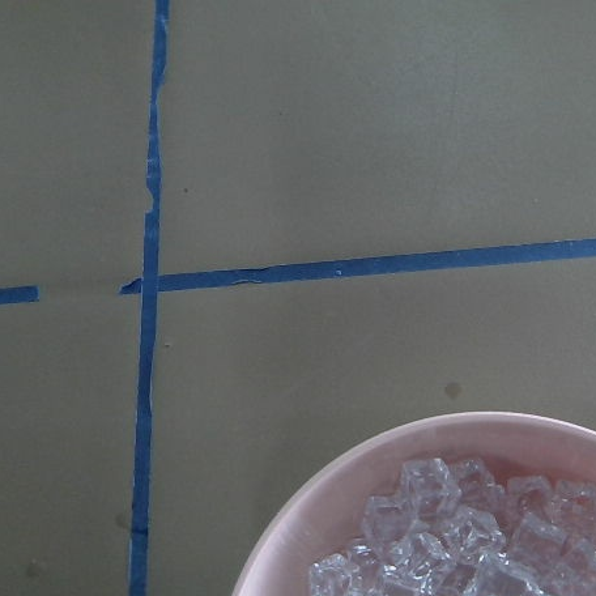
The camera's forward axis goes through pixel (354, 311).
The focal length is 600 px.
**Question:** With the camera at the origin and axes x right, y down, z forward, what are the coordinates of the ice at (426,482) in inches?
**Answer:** (1.3, 3.0, 10.6)

